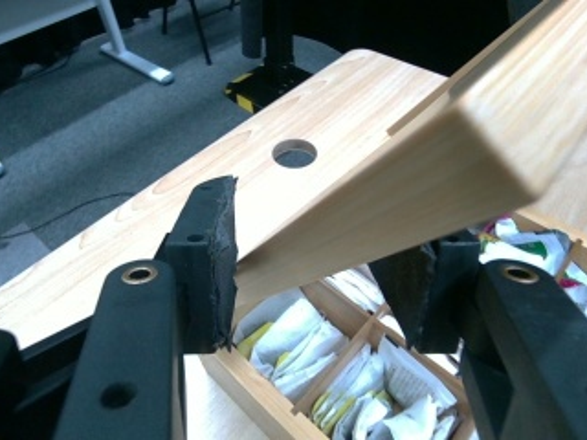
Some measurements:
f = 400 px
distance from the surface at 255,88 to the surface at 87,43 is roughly 1.1 meters
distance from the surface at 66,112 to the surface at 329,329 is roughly 1.8 meters
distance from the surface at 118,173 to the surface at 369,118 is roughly 1.1 meters
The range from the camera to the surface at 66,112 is 1.6 meters.
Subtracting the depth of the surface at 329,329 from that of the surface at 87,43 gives 1.8 meters.
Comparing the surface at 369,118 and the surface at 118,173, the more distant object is the surface at 118,173.
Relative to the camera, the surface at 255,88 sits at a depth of 1.6 meters.
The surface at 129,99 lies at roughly 1.7 meters from the camera.
